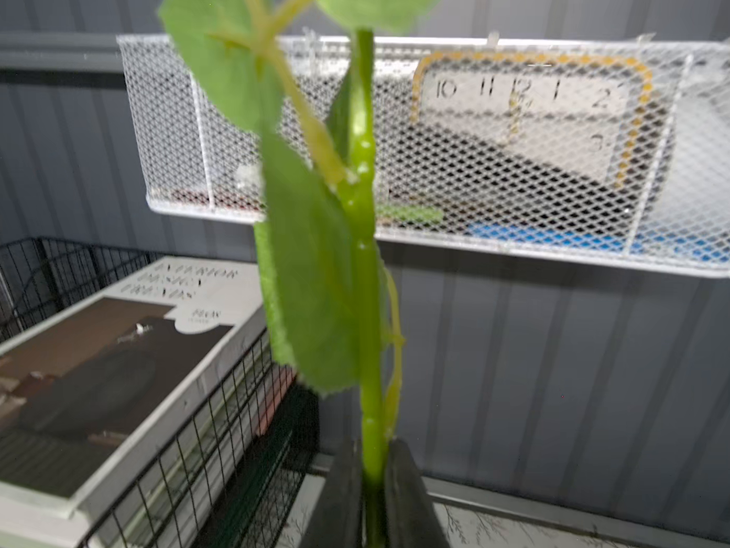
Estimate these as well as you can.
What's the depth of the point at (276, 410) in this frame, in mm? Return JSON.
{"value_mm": 375}
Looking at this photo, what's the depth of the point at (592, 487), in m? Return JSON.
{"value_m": 0.418}
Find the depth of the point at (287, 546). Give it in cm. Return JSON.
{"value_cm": 40.6}
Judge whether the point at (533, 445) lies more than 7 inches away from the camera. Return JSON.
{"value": true}
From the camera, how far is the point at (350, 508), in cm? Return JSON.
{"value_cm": 6.4}
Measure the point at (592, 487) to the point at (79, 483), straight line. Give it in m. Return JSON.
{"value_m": 0.492}
